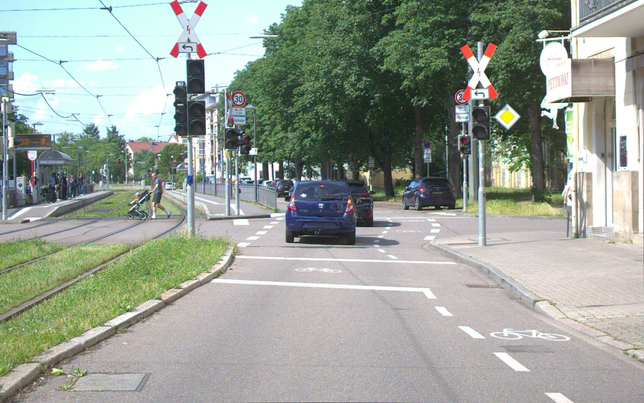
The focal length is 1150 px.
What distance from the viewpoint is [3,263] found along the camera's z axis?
19191 millimetres

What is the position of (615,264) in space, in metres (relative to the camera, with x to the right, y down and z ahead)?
(4.85, 1.08, 18.86)

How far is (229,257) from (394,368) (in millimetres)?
10484

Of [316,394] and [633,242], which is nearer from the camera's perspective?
[316,394]

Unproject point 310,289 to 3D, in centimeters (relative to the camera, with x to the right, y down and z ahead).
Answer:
(-13, 125, 1566)

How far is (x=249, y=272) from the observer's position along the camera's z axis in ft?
58.5

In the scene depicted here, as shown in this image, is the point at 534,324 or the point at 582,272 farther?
the point at 582,272

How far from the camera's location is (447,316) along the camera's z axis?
43.3 feet

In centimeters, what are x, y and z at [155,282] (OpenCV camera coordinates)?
(-215, 111, 1506)

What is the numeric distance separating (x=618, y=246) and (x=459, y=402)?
15.1 m

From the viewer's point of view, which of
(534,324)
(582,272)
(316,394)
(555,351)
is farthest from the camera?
(582,272)

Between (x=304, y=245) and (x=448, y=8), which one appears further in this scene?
(x=448, y=8)

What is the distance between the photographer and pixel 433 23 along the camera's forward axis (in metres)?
45.2

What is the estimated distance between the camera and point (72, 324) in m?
10.9

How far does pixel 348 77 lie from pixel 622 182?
32.5 meters

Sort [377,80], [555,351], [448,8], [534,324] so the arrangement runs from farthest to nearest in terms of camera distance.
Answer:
[377,80]
[448,8]
[534,324]
[555,351]

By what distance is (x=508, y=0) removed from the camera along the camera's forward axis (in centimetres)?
4426

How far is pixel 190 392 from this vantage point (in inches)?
321

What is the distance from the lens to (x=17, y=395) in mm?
7730

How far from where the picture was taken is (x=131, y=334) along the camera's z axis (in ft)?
35.6

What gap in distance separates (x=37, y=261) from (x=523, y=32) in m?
26.3

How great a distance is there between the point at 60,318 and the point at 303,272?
6.89m

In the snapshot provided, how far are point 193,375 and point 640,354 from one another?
4189 mm
